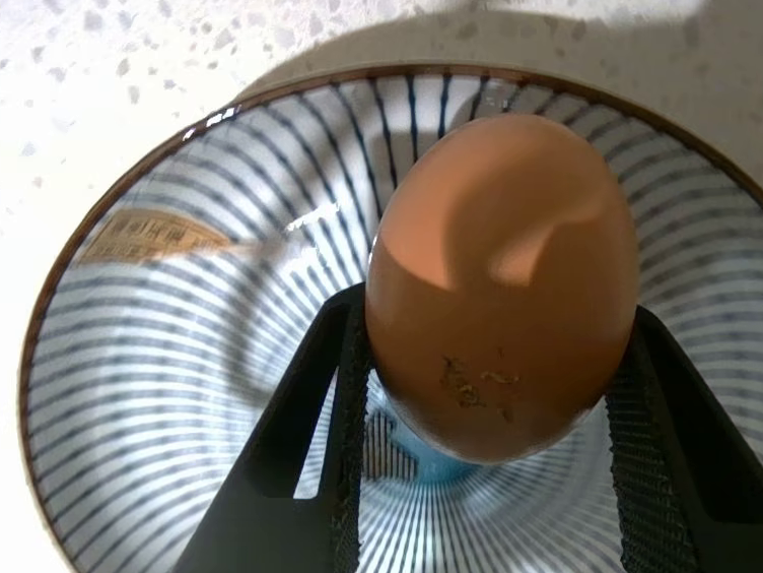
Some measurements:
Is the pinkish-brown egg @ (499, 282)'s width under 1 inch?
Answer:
No.
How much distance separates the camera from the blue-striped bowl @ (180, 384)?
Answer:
Around 6.4 inches.
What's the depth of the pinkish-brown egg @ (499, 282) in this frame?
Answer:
Around 3.7 inches.
